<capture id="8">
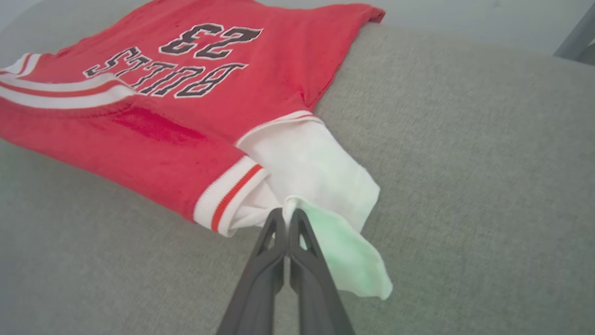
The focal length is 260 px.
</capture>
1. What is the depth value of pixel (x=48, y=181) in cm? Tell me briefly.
It's 24.1 cm away.
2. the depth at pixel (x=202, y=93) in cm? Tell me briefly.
It's 22.6 cm away.
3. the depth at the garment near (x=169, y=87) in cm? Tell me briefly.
I'd estimate 23.3 cm.
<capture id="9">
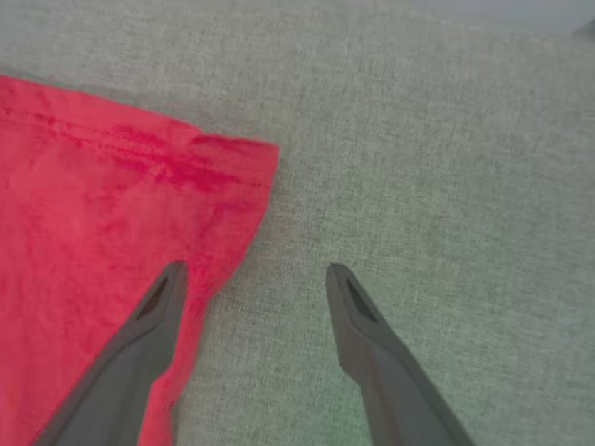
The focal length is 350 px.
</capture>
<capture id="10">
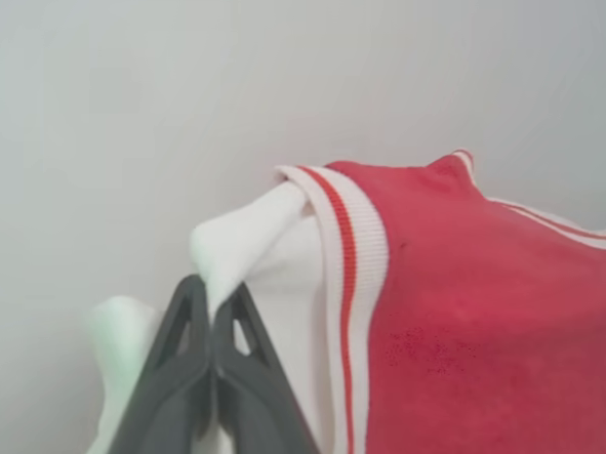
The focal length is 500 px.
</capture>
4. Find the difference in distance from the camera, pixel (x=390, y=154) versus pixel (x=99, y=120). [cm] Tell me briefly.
Roughly 6.0 cm.
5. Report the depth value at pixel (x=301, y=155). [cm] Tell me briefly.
About 23.1 cm from the camera.
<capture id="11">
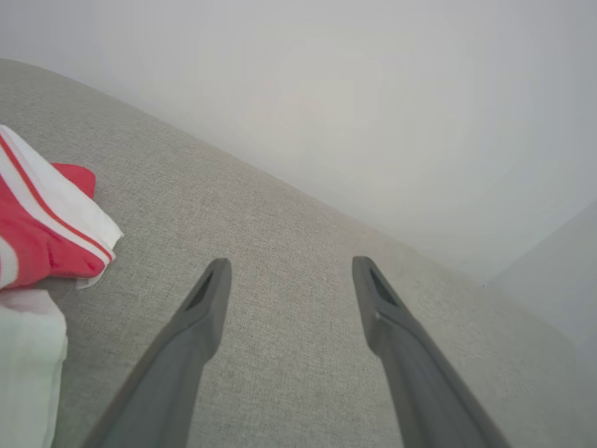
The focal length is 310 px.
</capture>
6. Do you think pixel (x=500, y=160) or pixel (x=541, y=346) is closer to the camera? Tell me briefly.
Pixel (x=541, y=346) is nearer the lens.
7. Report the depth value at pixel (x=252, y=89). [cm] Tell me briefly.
Maybe 45.9 cm.
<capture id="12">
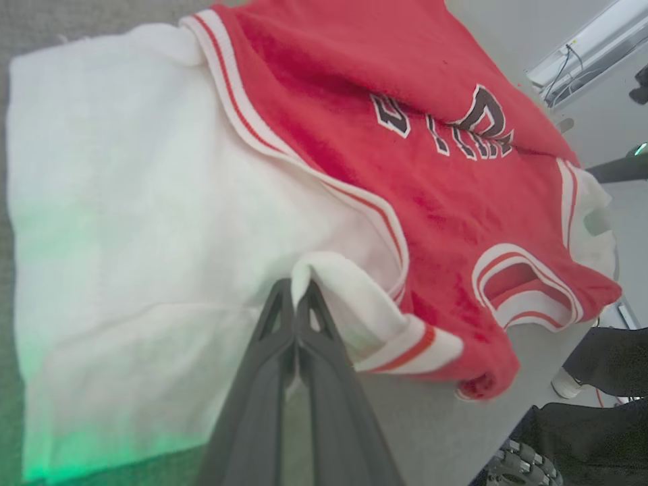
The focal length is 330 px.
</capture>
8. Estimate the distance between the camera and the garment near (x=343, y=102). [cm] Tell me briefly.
The depth is 17.5 cm.
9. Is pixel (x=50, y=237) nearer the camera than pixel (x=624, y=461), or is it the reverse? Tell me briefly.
Looks like pixel (x=50, y=237).
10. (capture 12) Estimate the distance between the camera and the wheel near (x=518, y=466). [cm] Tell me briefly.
Around 51.3 cm.
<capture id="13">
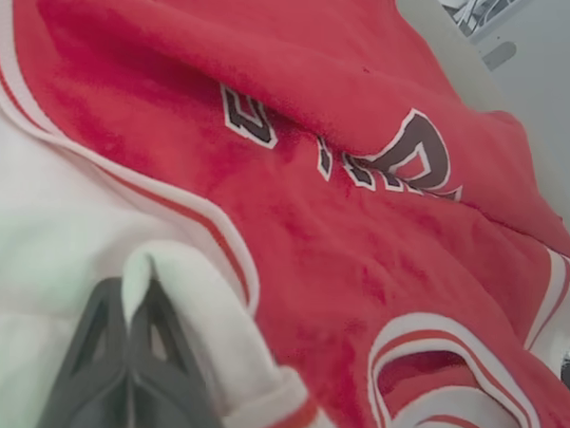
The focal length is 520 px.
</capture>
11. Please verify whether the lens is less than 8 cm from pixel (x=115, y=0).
No.
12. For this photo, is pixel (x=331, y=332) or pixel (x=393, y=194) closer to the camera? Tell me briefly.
I'd say pixel (x=331, y=332).
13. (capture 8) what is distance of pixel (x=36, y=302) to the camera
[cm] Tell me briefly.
19.9 cm from the camera.
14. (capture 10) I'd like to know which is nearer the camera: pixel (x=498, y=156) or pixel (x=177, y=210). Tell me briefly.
Pixel (x=177, y=210), I think.
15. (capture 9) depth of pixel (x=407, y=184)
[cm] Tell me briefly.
Approximately 16.2 cm.
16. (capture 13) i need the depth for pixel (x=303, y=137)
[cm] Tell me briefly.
Estimated at 19.6 cm.
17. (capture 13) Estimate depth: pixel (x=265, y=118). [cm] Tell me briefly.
I'd estimate 18.8 cm.
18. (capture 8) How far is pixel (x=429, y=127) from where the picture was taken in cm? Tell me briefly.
It's about 22.0 cm away.
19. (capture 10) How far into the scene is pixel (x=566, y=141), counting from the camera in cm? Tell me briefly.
Its depth is about 28.7 cm.
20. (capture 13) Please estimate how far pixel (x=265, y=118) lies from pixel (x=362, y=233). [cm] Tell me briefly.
They're about 5.4 cm apart.
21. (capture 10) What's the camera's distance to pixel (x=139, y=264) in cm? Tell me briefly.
Approximately 21.1 cm.
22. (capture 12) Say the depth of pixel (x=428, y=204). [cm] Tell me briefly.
The camera is 18.4 cm from pixel (x=428, y=204).
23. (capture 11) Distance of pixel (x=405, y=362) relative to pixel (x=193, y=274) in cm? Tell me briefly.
roughly 19.6 cm
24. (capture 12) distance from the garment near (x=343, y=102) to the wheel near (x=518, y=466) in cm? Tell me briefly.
About 60.1 cm, straight-line.
